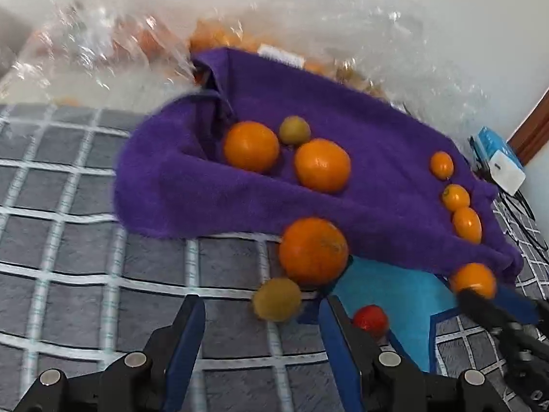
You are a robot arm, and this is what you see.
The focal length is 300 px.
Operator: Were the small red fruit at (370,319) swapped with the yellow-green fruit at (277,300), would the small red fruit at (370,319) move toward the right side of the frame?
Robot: no
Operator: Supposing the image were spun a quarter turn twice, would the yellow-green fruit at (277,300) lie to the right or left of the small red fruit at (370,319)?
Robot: right
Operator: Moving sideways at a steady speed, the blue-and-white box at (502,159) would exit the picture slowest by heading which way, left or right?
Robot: left
